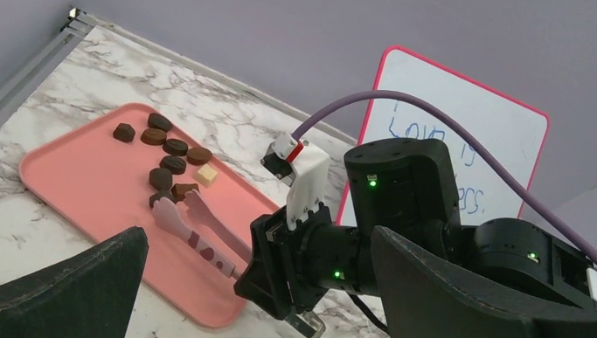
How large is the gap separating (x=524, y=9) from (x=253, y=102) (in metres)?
0.49

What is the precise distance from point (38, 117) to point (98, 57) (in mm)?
171

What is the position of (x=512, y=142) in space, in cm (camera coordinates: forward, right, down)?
(72.5, 39.6, -4.8)

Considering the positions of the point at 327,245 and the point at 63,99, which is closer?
the point at 327,245

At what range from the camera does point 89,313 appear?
0.10 meters

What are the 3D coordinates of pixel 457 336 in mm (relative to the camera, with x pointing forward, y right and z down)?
(81, 34, 36)

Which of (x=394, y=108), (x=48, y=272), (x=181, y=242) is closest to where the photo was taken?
(x=48, y=272)

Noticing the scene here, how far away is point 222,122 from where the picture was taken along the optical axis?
2.134 ft

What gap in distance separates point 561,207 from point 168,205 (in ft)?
3.26

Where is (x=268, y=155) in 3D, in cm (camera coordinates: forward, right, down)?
(32.3, -2.6, -1.2)

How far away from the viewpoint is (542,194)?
971mm

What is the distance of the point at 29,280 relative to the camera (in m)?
0.09

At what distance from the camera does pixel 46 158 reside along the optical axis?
437mm

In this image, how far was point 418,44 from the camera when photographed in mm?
713

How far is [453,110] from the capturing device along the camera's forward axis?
649 millimetres

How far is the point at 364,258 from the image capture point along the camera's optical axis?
0.979 feet

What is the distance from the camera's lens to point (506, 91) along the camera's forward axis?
0.78 metres

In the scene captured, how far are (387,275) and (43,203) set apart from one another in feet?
1.37

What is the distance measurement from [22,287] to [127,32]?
70.5 centimetres

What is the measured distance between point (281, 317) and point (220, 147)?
33.1 cm

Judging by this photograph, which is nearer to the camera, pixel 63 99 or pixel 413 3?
pixel 63 99

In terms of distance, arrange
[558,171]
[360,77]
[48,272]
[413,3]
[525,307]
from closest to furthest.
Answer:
[525,307] → [48,272] → [413,3] → [360,77] → [558,171]

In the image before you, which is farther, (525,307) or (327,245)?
(327,245)
